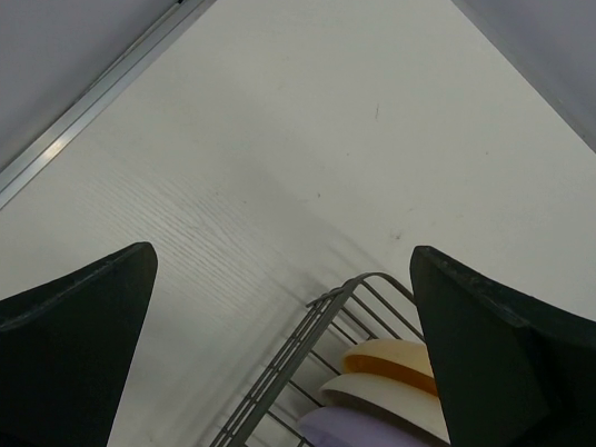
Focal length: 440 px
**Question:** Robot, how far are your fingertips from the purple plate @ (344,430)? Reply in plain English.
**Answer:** From the end effector fingertips to the purple plate it is 168 mm.

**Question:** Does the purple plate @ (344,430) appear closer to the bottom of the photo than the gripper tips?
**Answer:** Yes.

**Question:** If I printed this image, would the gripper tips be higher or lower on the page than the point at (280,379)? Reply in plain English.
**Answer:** The gripper tips are higher in the image.

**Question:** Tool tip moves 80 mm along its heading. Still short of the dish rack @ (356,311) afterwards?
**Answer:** Yes

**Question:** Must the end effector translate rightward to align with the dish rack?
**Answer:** Yes

